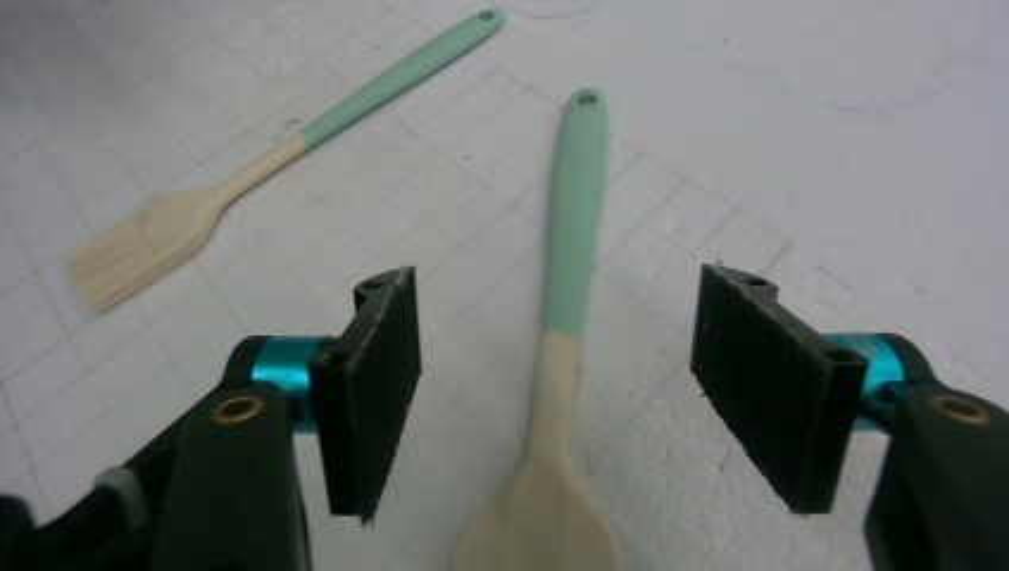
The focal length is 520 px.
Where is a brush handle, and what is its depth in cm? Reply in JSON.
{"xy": [579, 160], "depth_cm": 18.8}
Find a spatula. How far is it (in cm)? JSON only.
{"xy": [536, 529], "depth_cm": 13.0}
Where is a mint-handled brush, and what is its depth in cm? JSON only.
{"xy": [158, 236], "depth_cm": 18.8}
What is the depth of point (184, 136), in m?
0.227
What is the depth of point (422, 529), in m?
0.134
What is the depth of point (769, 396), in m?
0.076
